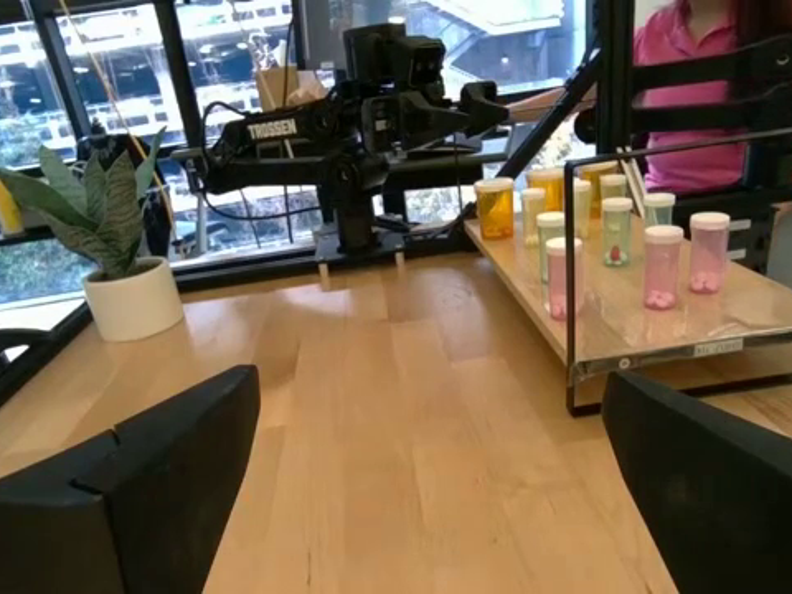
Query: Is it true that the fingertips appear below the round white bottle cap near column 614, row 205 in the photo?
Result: yes
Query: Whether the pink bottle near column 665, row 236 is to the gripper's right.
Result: yes
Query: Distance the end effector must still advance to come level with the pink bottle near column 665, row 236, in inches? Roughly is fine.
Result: 12 inches
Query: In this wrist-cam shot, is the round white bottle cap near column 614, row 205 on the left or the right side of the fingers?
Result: right
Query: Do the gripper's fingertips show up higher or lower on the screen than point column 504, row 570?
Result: higher
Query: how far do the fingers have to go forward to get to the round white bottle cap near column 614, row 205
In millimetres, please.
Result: 401 millimetres
